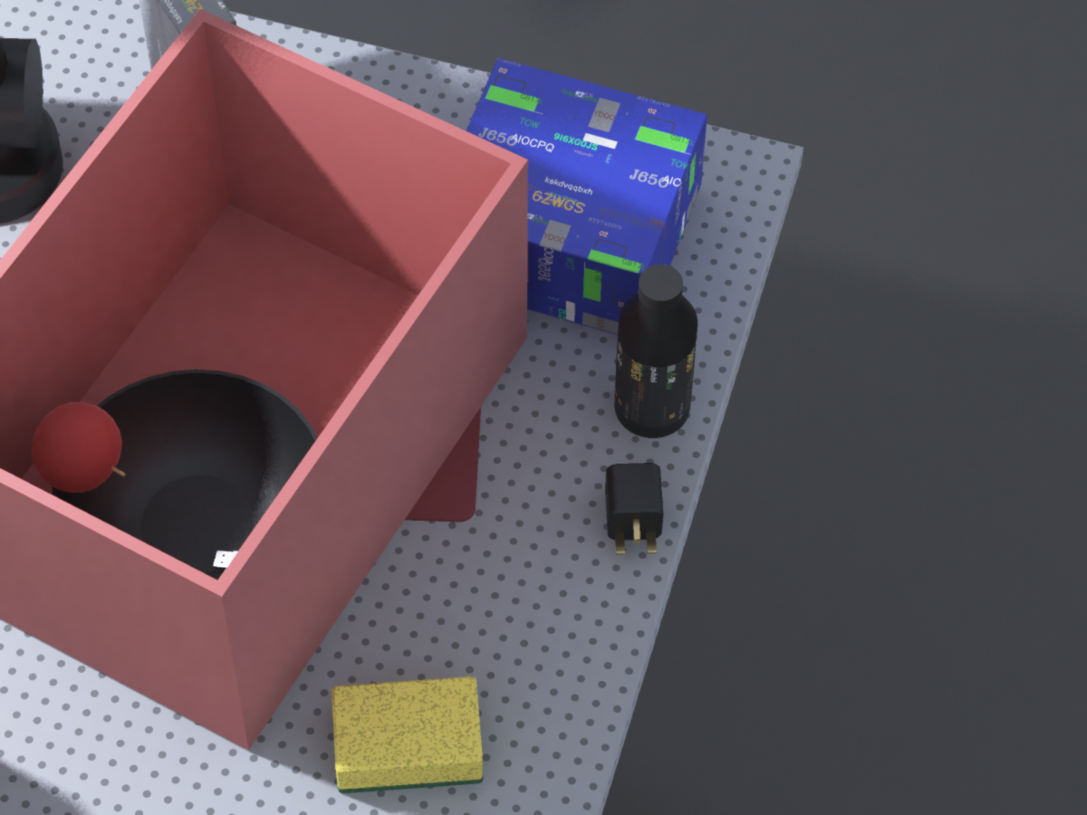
Could you estimate how far the sponge @ 407,734 is from the camera, in meters? Number only.
2.04
How far into the scene is the bottle @ 656,355, counting from the camera, in meters? Number only.
2.11
If I'm looking through this camera, how far away is the box @ 593,185, in meters? Number only.
2.20
Has the charger @ 634,504 got more than 1 m of space between it and the camera? Write 1 for yes and 0 for no.
1
Tell me if point 522,9 is nearer to the camera than 2 m. Write 1 for yes and 0 for no.
0
Estimate how far the bottle @ 656,355 lies from point 113,701 in the physical scene. In meters, please. Number only.
0.44
is point 684,662 closer than 5 m to the camera
Write 1 for yes and 0 for no.
1
